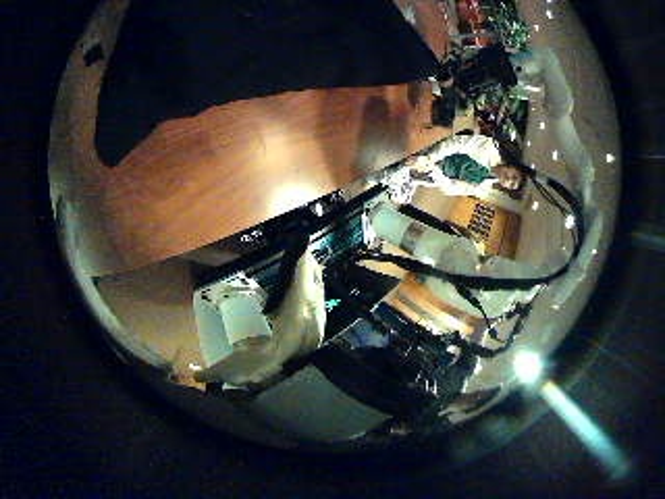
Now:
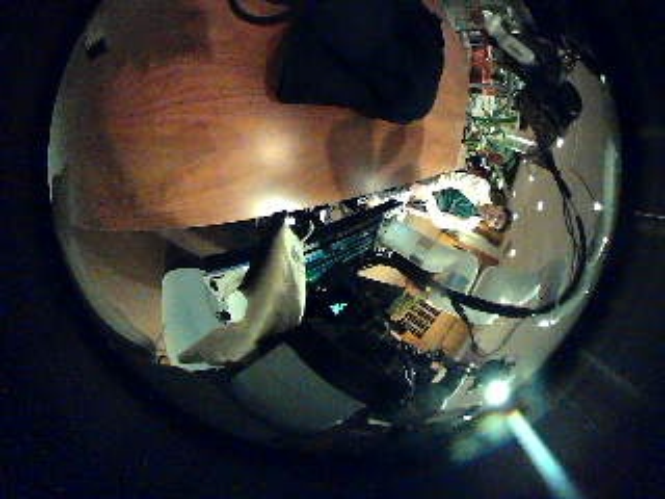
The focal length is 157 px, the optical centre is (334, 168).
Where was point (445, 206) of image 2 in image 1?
[454, 173]
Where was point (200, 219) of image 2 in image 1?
[164, 252]
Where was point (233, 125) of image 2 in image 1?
[153, 183]
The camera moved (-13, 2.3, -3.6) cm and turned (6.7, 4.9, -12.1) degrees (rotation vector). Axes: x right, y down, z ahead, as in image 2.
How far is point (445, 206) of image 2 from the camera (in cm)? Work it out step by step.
Match in image 1: (454, 173)
Lens distortion: too large to triangulate
Estimated depth ~ 107.3 cm
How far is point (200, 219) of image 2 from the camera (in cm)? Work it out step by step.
Match in image 1: (164, 252)
Lens distortion: too large to triangulate
Estimated depth ~ 12.9 cm
